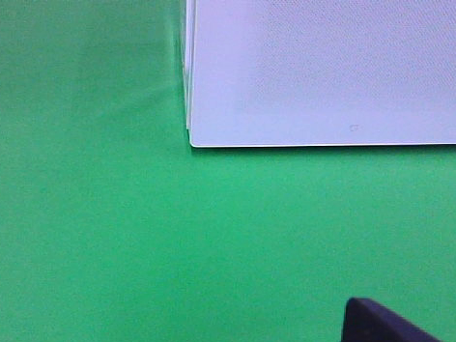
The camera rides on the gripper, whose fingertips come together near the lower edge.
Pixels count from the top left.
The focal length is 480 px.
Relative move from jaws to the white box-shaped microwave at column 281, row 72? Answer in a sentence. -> My fingers reach the white box-shaped microwave once I move 115 millimetres to the right, 33 millimetres up and 379 millimetres forward.
